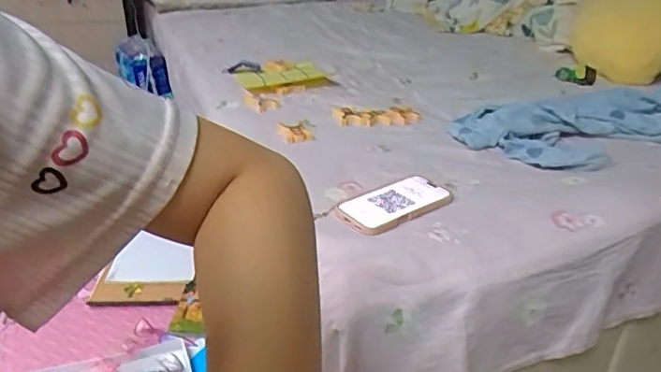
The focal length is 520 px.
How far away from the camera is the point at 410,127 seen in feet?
3.193

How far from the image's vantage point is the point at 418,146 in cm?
88.7

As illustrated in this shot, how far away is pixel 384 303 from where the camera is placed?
61.8cm

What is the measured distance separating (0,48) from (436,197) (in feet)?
1.917

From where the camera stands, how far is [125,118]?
10.08 inches

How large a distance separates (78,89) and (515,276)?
0.532 meters

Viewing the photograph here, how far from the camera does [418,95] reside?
1.111 metres

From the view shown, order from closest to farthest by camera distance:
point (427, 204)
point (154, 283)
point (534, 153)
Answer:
point (427, 204) → point (534, 153) → point (154, 283)

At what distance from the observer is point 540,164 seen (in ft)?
2.758

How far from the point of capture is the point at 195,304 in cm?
119.3

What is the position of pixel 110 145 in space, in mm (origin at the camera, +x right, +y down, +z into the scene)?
(-104, -19, 247)

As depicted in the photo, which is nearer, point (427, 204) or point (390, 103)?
point (427, 204)

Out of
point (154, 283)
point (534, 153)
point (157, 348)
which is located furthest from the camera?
point (154, 283)

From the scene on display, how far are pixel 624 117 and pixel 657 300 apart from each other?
379 mm

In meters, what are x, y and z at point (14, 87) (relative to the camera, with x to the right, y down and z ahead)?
(-0.135, -0.042, 0.224)

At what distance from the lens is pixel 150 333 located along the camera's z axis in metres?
1.143

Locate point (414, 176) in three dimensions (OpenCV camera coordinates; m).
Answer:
(0.123, -0.014, 0.767)

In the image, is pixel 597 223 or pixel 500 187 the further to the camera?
pixel 500 187

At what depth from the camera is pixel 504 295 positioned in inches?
24.48

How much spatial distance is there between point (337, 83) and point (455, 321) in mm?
703

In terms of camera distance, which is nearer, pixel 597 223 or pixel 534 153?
pixel 597 223

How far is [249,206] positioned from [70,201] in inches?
3.34
